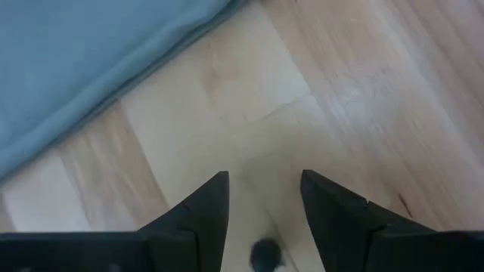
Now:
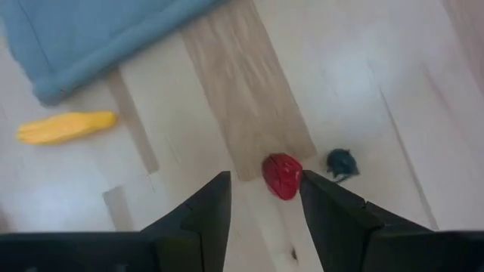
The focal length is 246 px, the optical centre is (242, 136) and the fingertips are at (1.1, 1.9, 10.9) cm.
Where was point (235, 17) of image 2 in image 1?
[109, 132]
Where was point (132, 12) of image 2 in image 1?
out of view
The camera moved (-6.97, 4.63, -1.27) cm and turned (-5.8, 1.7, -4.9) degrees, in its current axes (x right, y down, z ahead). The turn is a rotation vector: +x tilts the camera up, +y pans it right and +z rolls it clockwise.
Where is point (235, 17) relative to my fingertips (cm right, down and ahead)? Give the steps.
Match in image 1: (109, 132)
Lens distortion: small
Corrected for the turn = (109, 132) rotated by (5.8, -1.7, 4.9) degrees = (100, 95)
Parallax in x = 100 - 235 = -135 px
Pixels from centre = 100 - 242 = -142 px
Depth = (focal length · move right - pixels from centre · move ahead) / parallax = (246 · (-6.97) - (-142) · (-1.27)) / (-135) = (-1714.62 - 180.34) / (-135) = -1894.96 / (-135) = 14.0 cm
Right of the camera = (x - centre x) · depth / focal length = (235 - 242) · 14.0 / 246 = -0.4 cm
Down from the camera = (y - centre y) · depth / focal length = (17 - 136) · 14.0 / 246 = -6.8 cm
Offset = (right, down, depth) - fingertips = (-0.4, -6.8, 14.0) - (1.1, 1.9, 10.9) = (-1.5, -8.7, 3.1) cm
Between the fingers? no
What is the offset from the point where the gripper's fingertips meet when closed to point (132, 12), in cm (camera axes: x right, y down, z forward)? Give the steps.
Match in image 1: out of view, so can't triangulate
Depth by eye ≈ 13.7 cm
Right of the camera = (x - centre x) · depth / focal length = (132 - 242) · 13.7 / 246 = -6.1 cm
Down from the camera = (y - centre y) · depth / focal length = (12 - 136) · 13.7 / 246 = -6.9 cm
Offset = (right, down, depth) - fingertips = (-6.1, -6.9, 13.7) - (1.1, 1.9, 10.9) = (-7.2, -8.8, 2.8) cm
Between the fingers? no
